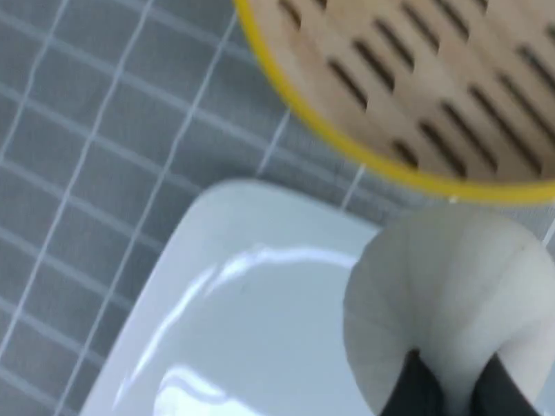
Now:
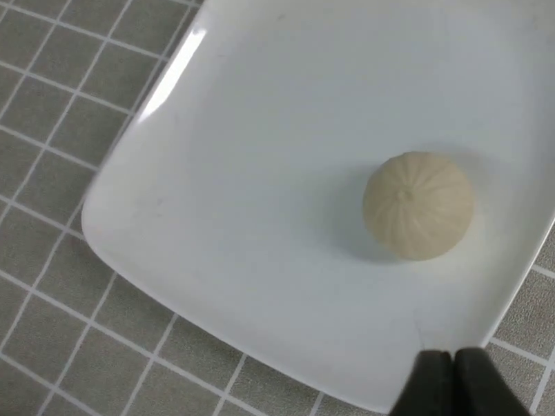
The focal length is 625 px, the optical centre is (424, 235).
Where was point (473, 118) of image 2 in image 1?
out of view
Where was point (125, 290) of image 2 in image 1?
out of view
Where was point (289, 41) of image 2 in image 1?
[258, 311]
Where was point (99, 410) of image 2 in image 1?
out of view
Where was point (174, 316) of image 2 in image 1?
out of view
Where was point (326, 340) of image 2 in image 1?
out of view
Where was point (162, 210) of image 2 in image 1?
out of view
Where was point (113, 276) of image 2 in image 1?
out of view
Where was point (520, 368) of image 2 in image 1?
out of view
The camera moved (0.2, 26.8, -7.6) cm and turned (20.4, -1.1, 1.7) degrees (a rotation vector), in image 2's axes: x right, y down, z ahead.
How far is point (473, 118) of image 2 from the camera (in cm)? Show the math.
In image 1: out of view, so can't triangulate
Depth by eye ≈ 32.6 cm
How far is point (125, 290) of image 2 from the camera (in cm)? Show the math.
In image 1: out of view, so can't triangulate
Depth by eye ≈ 35.5 cm
